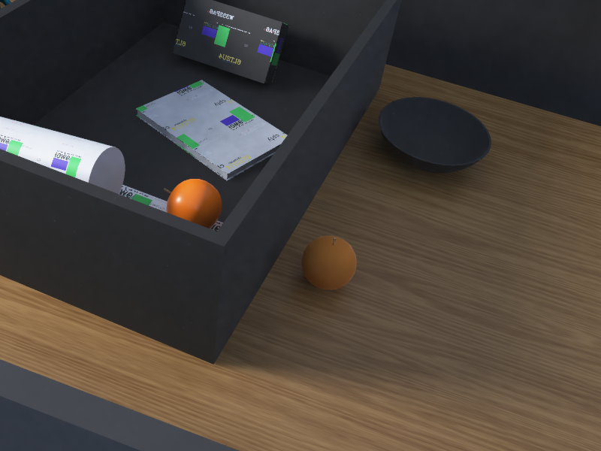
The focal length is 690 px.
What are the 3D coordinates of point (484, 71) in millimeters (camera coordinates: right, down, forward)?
(339, -285, 1279)

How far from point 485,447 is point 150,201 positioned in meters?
0.438

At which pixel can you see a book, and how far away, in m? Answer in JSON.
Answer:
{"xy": [212, 128], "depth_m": 0.961}

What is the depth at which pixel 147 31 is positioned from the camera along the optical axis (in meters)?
1.141

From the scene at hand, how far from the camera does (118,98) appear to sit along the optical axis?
1.004 m

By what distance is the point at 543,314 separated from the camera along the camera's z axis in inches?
32.00

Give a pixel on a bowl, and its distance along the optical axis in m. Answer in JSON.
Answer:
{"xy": [433, 134], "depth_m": 1.042}

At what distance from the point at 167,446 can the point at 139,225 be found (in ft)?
0.900

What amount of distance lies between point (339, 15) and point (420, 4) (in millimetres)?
249

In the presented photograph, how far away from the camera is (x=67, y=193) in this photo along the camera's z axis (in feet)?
2.022

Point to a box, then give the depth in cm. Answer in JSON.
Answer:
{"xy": [231, 39], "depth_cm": 105.2}

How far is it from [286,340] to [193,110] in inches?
15.91

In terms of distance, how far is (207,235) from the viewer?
59.0cm

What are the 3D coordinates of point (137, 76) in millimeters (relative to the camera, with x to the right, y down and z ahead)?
(-248, -226, 1051)

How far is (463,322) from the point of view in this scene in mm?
786

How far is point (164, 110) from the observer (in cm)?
97.6

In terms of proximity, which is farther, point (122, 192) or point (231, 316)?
point (122, 192)

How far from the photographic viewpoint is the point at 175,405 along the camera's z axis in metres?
0.660

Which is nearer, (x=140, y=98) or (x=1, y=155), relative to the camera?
(x=1, y=155)

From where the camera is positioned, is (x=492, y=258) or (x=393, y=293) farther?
(x=492, y=258)
